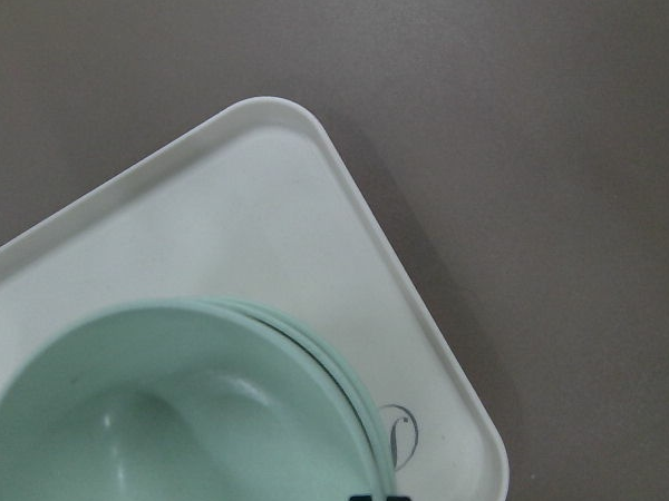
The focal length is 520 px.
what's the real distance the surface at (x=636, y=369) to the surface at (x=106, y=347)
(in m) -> 0.219m
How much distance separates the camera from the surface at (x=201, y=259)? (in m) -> 0.256m
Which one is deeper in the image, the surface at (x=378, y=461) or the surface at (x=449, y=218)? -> the surface at (x=449, y=218)
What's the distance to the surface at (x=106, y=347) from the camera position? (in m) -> 0.200m
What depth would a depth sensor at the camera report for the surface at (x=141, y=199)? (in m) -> 0.265m
